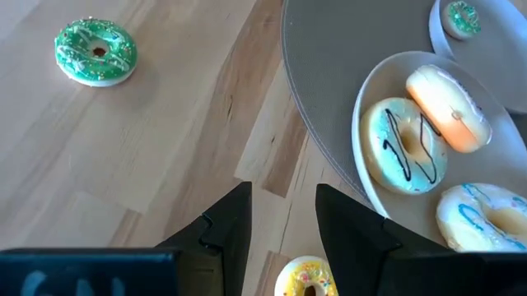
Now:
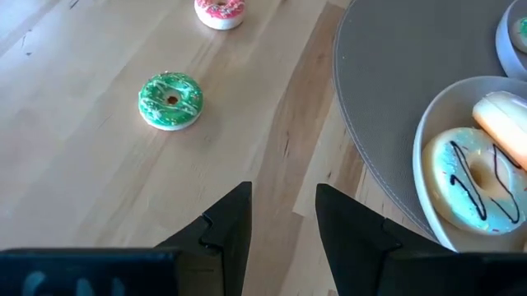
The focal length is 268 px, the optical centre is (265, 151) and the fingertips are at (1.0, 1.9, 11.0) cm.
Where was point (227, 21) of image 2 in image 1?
out of view
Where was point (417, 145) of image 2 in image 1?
[356, 111]
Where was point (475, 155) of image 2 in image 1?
[405, 123]
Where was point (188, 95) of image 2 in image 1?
[118, 47]
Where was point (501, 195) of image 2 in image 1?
[423, 159]
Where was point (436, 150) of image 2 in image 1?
[372, 116]
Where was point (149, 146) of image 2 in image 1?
[71, 104]
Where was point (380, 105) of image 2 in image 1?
[324, 73]
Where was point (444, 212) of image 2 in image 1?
[376, 175]
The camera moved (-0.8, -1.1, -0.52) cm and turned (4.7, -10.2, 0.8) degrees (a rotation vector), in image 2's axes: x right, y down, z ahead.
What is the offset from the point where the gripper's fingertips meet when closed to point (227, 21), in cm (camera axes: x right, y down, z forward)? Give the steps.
In image 1: out of view, so can't triangulate
Depth ~ 24.4 cm
Right of the camera ~ -3.5 cm
Down from the camera ~ -12.0 cm
Offset = (right, down, depth) - fingertips = (-3.5, -12.0, 24.4) - (1.0, 1.9, 11.0) = (-4.5, -13.9, 13.4) cm
If I closed now, would that point be between the fingertips? no
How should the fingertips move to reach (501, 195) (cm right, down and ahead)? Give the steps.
In image 1: (423, 159)
Lens distortion: small
Corrected for the turn = (423, 159) rotated by (-4.7, 10.2, -0.8) degrees = (497, 181)
Parallax in y = 181 - 195 = -14 px
Pixels from centre = 181 - 151 = 30 px
Depth = (focal length * move down - pixels from centre * move ahead) / parallax = (268 * (-1.1) - 30 * (-0.52)) / (-14) = (-294.8 - (-15.6)) / (-14) = -279.2 / (-14) = 19.9 cm
Right of the camera ~ 17.8 cm
Down from the camera ~ 3.3 cm
Offset = (right, down, depth) - fingertips = (17.8, 3.3, 19.9) - (1.0, 1.9, 11.0) = (16.8, 1.4, 8.9) cm
If I closed now, would that point be between the fingertips? no
